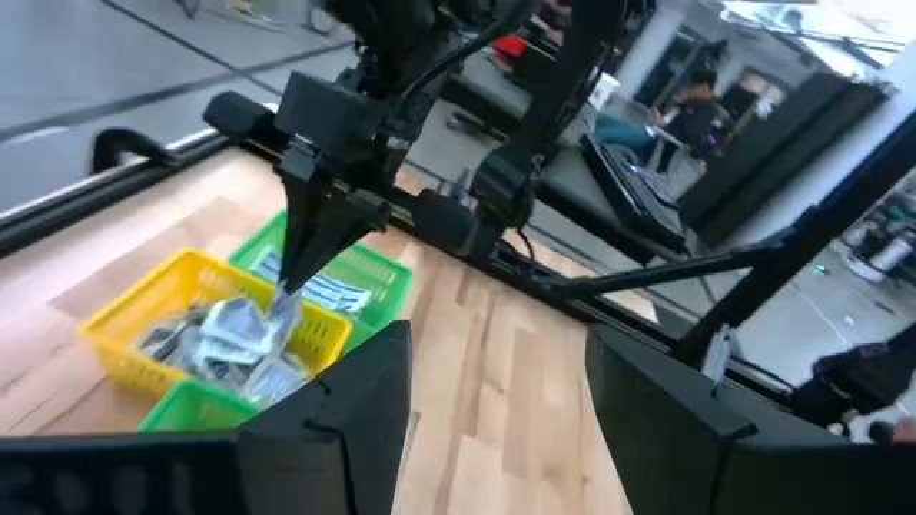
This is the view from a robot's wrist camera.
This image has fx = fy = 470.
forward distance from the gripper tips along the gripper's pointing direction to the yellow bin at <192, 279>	0.263 meters
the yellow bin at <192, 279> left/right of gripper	left
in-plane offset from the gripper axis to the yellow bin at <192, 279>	left by 0.239 meters, down by 0.092 meters
